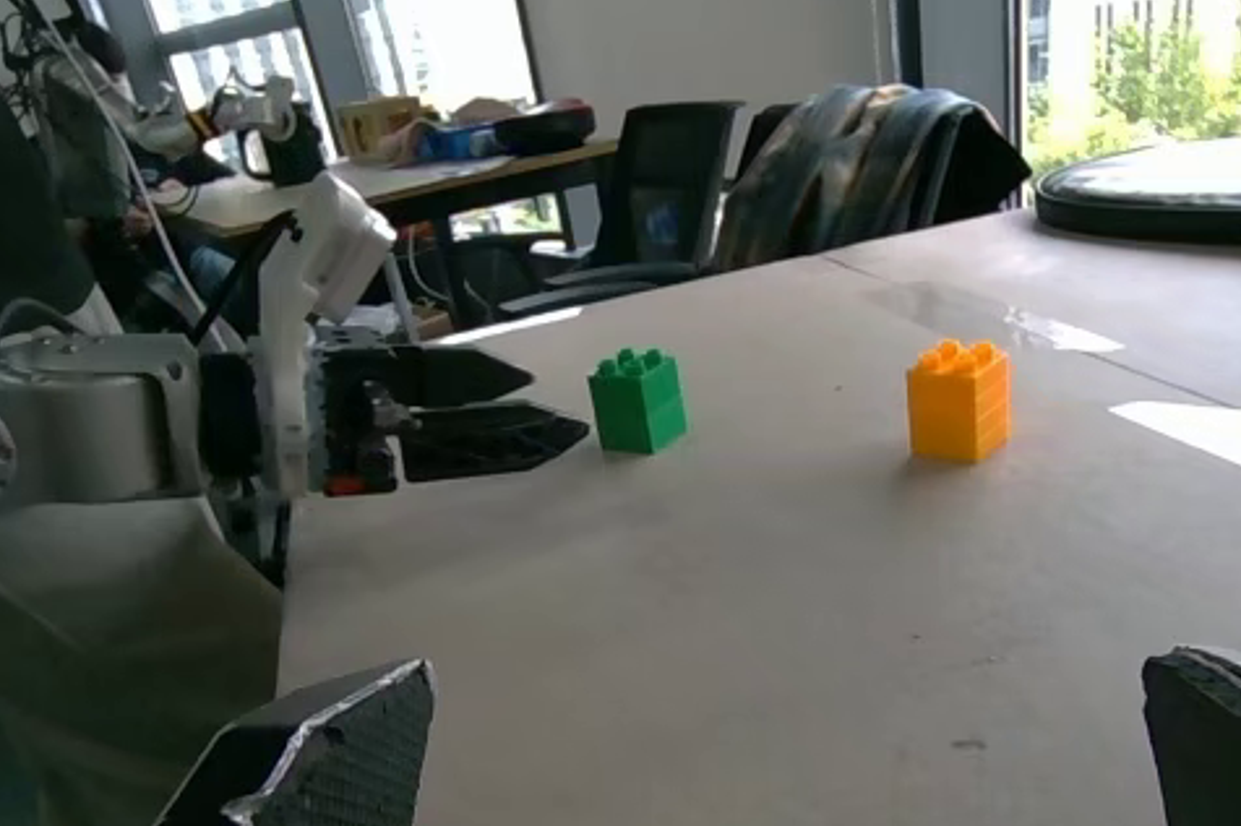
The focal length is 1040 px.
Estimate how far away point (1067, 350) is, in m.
0.513
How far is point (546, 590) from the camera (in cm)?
37.3
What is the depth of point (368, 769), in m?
0.086
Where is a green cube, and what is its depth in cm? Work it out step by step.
Position in the image: (634, 397)
Edge pixels: (627, 349), (646, 452)
Span in the image = √((646 − 627)² + (452 − 349)²) = 105 px
Physical span ≈ 4.7 cm
Depth = focal length × physical span ÷ span in the image = 1040 × 4.7 ÷ 105 = 46.6 cm
